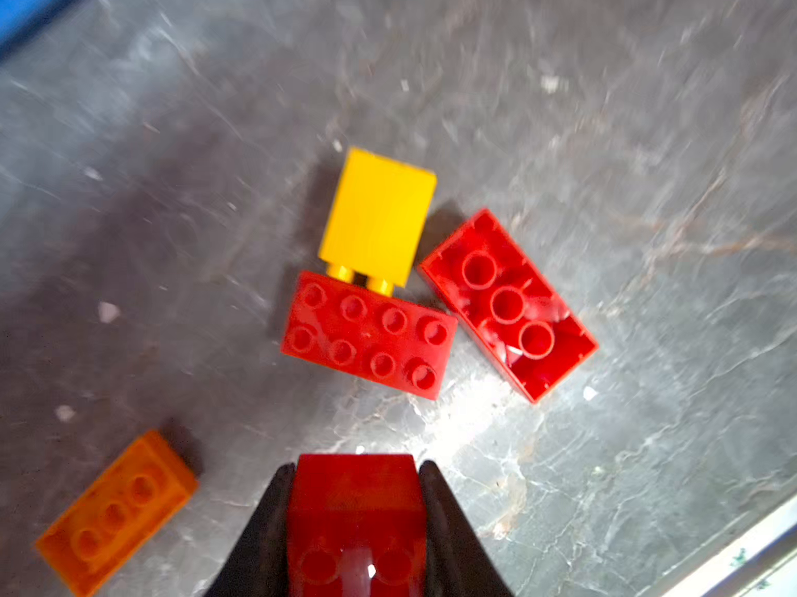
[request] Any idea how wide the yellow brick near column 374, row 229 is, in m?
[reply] About 0.032m.
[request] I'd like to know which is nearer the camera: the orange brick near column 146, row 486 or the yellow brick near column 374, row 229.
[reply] The yellow brick.
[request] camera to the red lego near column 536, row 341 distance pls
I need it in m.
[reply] About 0.133m.
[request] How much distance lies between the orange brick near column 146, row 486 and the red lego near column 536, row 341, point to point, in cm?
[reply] About 16.8cm.
